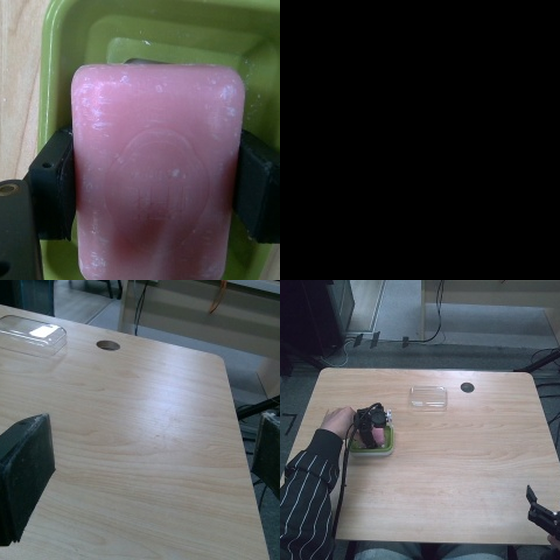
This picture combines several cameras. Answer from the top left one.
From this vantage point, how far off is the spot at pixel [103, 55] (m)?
0.108 metres
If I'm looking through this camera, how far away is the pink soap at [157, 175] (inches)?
3.0 inches
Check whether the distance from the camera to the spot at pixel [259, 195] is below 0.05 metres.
no
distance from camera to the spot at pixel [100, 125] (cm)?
7.3 centimetres
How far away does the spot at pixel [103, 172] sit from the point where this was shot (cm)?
7.6 centimetres
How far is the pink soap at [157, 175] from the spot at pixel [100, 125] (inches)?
0.9 inches
